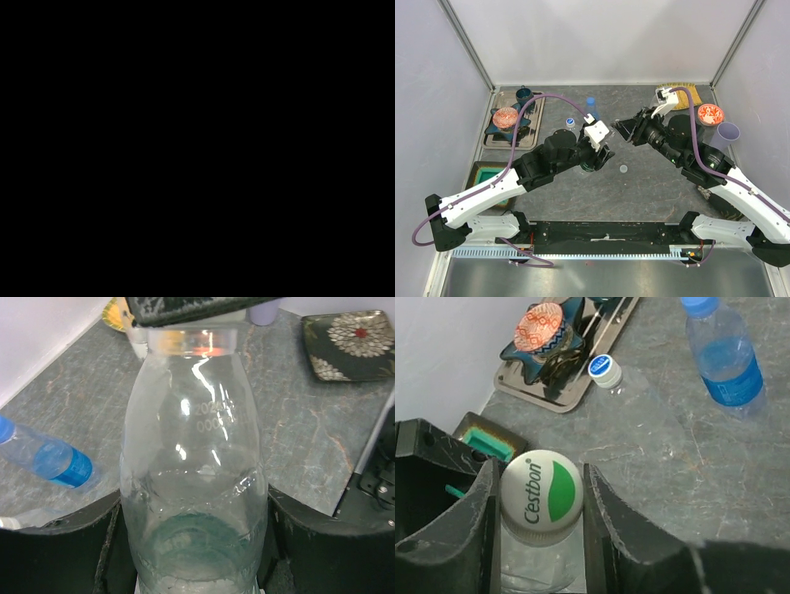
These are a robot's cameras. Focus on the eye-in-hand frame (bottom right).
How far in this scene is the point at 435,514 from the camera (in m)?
0.198

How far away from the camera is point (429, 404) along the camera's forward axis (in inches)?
30.72

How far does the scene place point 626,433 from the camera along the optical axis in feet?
2.006

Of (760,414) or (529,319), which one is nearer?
(760,414)

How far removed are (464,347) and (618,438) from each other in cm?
42.8

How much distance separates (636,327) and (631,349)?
4.9cm

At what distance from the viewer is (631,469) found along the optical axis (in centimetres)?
58.1

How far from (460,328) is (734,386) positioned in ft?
1.927

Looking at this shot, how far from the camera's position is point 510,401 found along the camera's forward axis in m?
0.778

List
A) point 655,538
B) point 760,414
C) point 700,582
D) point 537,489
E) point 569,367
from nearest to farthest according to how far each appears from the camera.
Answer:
point 700,582 → point 655,538 → point 537,489 → point 760,414 → point 569,367

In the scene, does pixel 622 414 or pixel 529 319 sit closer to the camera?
pixel 622 414

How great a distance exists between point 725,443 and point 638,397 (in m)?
0.170

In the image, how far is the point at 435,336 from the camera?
2.443 ft

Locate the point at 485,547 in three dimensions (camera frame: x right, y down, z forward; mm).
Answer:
(-21, 20, 73)

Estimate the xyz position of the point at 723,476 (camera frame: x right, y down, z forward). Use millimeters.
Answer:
(169, 39, 514)

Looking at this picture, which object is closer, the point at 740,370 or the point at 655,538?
the point at 655,538

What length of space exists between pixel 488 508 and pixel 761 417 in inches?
19.52

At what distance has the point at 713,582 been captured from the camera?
0.034 metres

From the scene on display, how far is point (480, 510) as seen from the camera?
9.4 cm

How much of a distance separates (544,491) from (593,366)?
307 millimetres

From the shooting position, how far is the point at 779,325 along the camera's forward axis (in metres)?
0.561

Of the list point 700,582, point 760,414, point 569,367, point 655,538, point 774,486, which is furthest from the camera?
point 569,367

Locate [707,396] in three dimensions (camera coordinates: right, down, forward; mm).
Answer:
(167, -73, 571)
